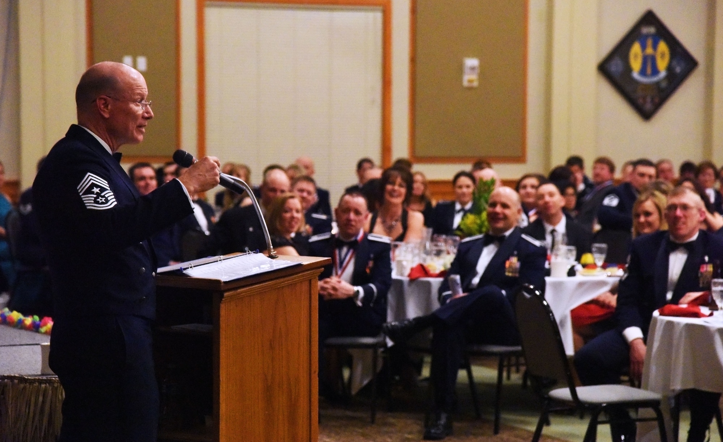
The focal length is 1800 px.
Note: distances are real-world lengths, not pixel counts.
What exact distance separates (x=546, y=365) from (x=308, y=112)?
1360 cm

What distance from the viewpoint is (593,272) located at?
10875mm

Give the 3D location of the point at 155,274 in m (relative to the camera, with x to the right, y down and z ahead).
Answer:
(-0.56, 0.15, 4.90)

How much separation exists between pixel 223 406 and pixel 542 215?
7.72 metres

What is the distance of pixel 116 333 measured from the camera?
456 centimetres

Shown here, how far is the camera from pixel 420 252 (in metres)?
11.9

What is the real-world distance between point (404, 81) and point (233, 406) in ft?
54.6

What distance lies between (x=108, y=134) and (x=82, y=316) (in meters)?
0.51

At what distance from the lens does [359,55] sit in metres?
21.3

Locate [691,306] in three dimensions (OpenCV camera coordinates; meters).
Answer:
(1.46, 0.38, 7.96)

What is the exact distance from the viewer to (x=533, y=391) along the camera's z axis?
11.6 meters

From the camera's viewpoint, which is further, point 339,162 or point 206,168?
point 339,162

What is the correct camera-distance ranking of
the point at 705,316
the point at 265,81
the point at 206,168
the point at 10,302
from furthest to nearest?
the point at 265,81, the point at 10,302, the point at 705,316, the point at 206,168

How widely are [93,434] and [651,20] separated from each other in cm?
1855

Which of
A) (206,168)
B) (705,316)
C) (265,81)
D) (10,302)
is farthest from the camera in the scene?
(265,81)

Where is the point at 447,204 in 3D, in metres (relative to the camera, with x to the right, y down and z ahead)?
(0.72, -0.13, 14.95)

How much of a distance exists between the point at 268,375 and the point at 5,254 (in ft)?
36.4

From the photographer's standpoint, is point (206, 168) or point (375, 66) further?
point (375, 66)

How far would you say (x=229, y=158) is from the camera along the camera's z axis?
2097 cm

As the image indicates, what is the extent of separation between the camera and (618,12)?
878 inches

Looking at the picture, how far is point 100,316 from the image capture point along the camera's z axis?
456 centimetres

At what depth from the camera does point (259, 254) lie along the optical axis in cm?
544

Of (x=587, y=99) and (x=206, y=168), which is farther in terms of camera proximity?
(x=587, y=99)
